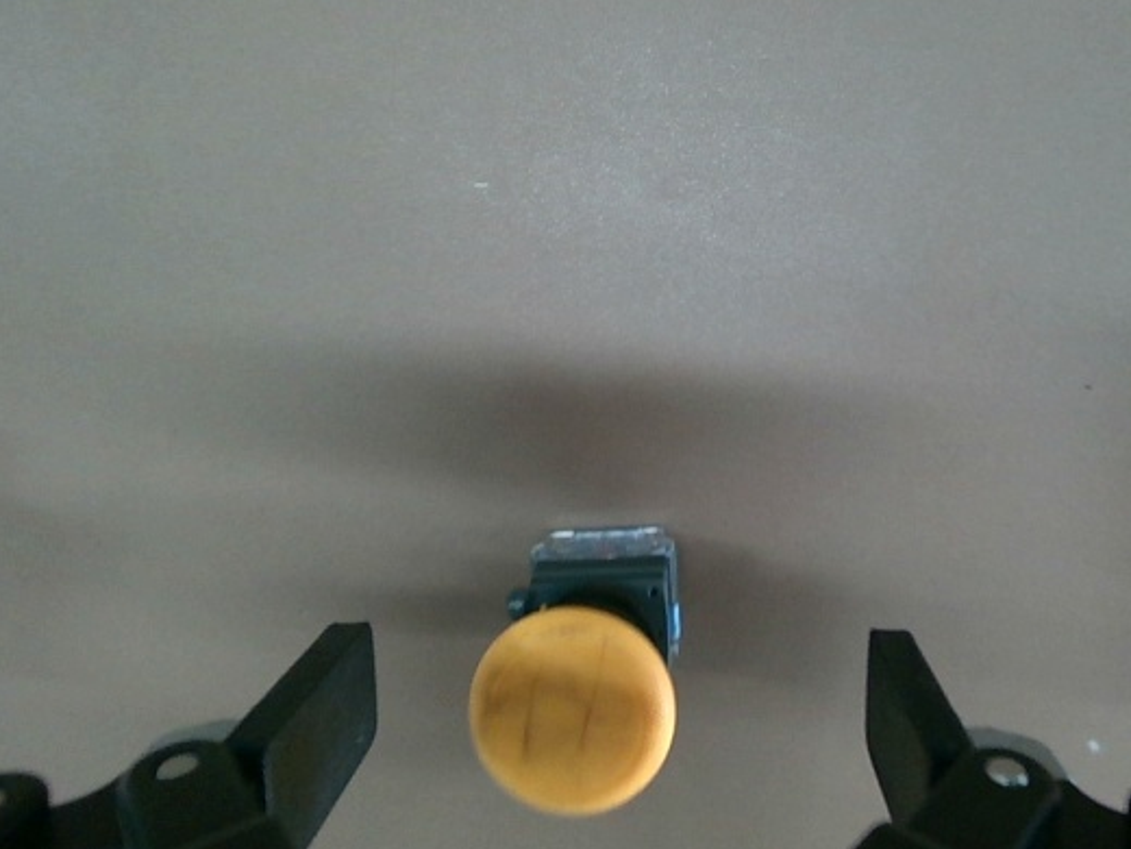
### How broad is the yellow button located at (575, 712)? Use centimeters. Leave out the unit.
3.9

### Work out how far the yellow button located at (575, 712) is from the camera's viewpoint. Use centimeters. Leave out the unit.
15.6

